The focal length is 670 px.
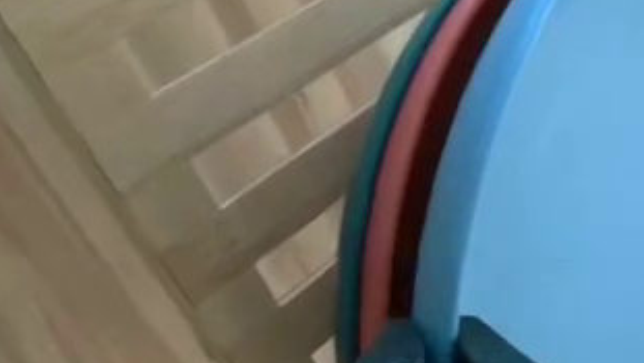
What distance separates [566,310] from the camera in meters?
0.153

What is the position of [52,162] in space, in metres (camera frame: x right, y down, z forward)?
(-0.111, -0.007, 0.288)

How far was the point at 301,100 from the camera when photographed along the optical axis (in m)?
0.347

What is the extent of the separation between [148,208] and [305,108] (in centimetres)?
21.5

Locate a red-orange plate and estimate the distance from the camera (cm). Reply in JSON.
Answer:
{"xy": [415, 152], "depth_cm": 11.2}

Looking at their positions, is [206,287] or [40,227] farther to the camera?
[40,227]

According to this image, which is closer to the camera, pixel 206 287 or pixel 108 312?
pixel 206 287

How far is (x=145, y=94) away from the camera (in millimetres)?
138

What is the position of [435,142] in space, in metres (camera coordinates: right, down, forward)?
(0.019, -0.006, 0.112)

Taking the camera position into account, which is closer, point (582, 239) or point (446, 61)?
point (446, 61)

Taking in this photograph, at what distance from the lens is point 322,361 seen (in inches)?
6.21

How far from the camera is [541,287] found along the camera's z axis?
148 millimetres

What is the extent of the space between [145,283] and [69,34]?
0.636 ft

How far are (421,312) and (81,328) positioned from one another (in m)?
0.232

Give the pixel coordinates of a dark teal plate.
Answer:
[353,254]

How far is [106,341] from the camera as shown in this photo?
11.79 inches

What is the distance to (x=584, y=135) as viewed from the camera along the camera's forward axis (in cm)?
15.1

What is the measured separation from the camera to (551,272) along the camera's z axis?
0.490 ft

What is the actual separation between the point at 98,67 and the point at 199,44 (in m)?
0.191
